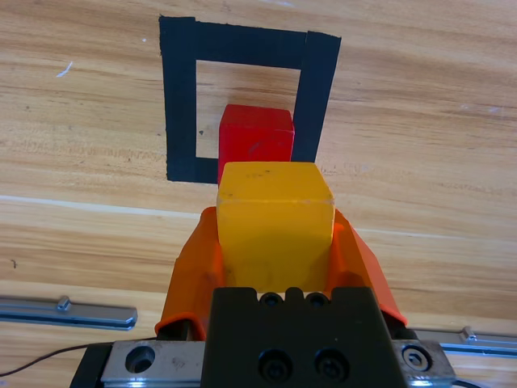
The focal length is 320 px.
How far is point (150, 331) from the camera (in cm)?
31.9
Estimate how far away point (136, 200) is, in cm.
23.8
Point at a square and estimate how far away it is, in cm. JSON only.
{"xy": [179, 97], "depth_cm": 19.8}
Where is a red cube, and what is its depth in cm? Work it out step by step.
Location: (256, 140)
Edge pixels: (219, 143), (293, 146)
Size in pixels = sqrt((293 - 219)**2 + (146 - 143)**2) = 74 px
Actual size ~ 3.9 cm
Depth = focal length * actual size / size in pixels = 320 * 3.9 / 74 = 16.9 cm
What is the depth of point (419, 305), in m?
0.295
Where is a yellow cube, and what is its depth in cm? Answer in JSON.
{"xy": [275, 217], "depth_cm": 11.4}
